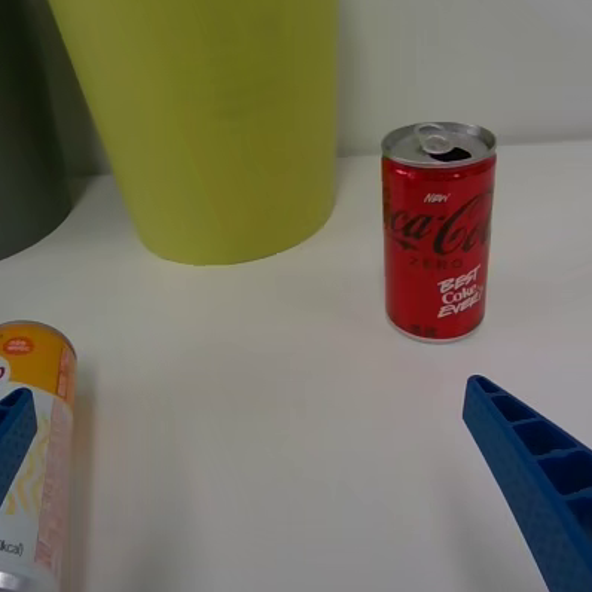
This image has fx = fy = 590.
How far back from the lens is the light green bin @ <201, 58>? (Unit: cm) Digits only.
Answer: 32.3
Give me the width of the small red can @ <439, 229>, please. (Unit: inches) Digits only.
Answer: 1.9
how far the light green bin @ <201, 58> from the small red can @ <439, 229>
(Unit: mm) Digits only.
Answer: 158
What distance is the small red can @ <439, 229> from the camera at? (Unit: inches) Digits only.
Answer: 10.6
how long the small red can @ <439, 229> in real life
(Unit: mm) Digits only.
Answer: 111
